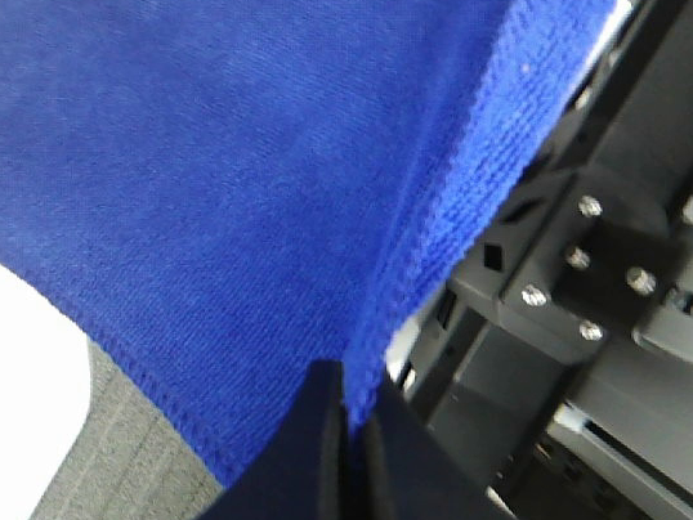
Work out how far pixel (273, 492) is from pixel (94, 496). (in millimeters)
About 1206 millimetres
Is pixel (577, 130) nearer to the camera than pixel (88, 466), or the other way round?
Pixel (577, 130)
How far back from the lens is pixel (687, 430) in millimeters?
About 323 millimetres
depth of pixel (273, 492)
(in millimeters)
About 76 millimetres
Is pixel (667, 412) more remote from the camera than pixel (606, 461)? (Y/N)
N
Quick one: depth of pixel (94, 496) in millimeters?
About 1133 millimetres
